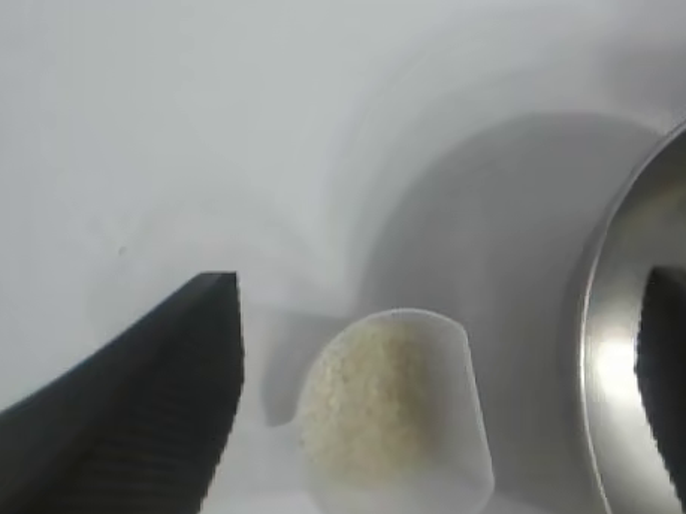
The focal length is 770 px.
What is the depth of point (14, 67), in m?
0.324
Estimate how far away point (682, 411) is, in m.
0.107
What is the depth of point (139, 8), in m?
0.344
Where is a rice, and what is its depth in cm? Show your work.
Position in the image: (365, 402)
Edge pixels: (364, 323), (364, 484)
Size in pixels = 484 − 323 = 161 px
Actual size ≈ 6.2 cm
Depth = focal length × actual size ÷ size in pixels = 770 × 6.2 ÷ 161 = 29.7 cm
